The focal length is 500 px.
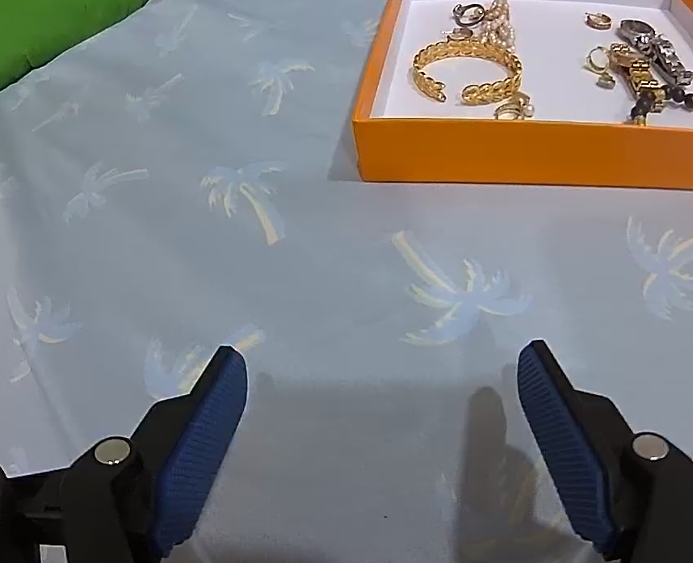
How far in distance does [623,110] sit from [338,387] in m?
0.191

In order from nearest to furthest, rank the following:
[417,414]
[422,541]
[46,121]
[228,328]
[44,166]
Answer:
1. [422,541]
2. [417,414]
3. [228,328]
4. [44,166]
5. [46,121]

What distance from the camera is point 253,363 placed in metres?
0.158

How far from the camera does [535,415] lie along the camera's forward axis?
0.102m

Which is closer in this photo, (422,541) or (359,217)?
(422,541)

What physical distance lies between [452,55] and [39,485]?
0.275 meters

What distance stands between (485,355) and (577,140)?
8.8 centimetres

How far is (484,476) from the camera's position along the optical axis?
0.406 ft

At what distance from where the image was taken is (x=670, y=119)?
7.82 inches

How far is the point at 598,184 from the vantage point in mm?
178

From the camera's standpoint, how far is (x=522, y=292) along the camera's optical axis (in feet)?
0.517

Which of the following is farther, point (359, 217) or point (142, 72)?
point (142, 72)

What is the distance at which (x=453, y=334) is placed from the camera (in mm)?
153

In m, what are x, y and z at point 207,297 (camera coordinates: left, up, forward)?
(0.051, -0.007, 0.177)

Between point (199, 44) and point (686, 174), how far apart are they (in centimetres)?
31.5

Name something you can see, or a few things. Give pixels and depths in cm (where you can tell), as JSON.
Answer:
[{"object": "dark bead bracelet", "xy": [678, 98]}, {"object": "orange tray", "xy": [581, 158], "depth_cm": 17.0}, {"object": "silver watch", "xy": [653, 48], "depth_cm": 22.5}, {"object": "gold cuff bracelet", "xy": [464, 73]}]

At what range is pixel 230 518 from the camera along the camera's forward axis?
0.415ft

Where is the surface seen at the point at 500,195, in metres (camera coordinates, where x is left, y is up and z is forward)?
(-0.060, 0.033, 0.186)
